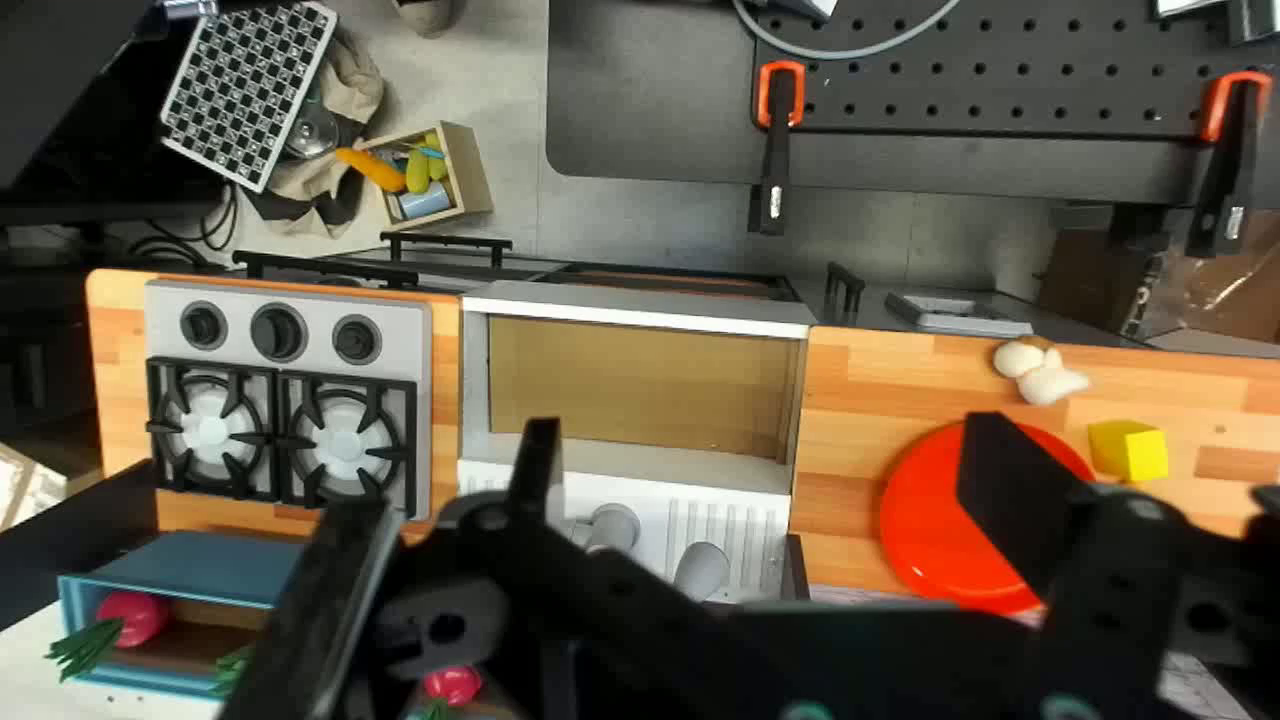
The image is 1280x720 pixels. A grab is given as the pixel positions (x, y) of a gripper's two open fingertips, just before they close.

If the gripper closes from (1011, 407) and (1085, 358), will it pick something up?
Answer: Yes

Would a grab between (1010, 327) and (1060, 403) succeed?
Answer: Yes

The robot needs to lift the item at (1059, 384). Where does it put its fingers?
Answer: [[1001, 392], [1070, 342]]

